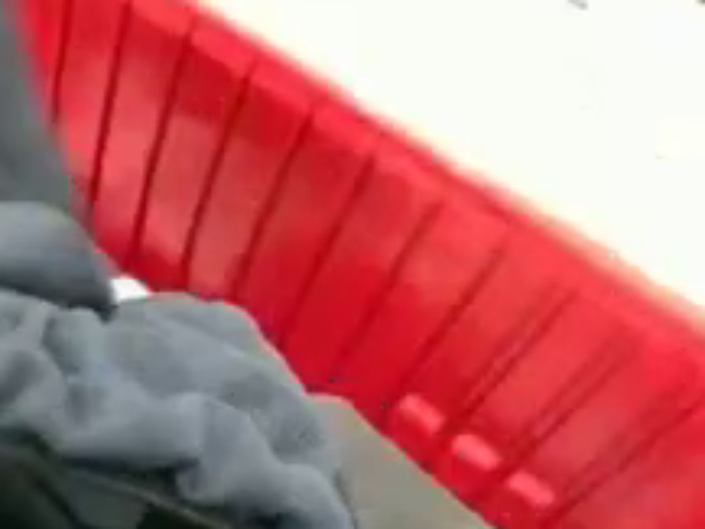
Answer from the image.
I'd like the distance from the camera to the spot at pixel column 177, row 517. 0.076m from the camera.
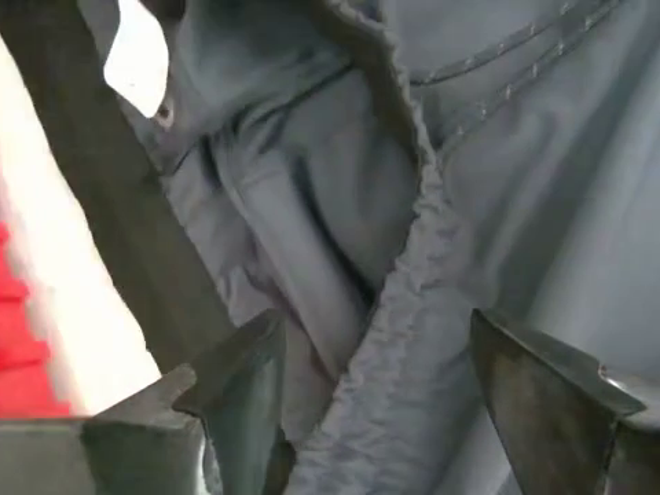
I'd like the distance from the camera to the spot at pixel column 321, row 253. 0.207m from the camera.
